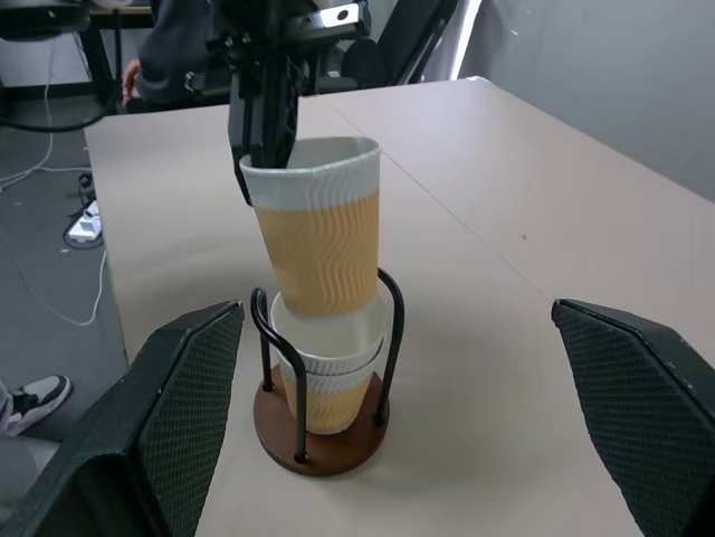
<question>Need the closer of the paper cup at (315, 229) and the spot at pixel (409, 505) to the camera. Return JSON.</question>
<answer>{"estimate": "paper cup at (315, 229)"}</answer>
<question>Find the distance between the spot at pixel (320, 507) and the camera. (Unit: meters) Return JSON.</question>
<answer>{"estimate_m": 0.285}</answer>
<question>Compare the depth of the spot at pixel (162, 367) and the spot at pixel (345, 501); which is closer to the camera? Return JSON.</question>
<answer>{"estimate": "spot at pixel (162, 367)"}</answer>
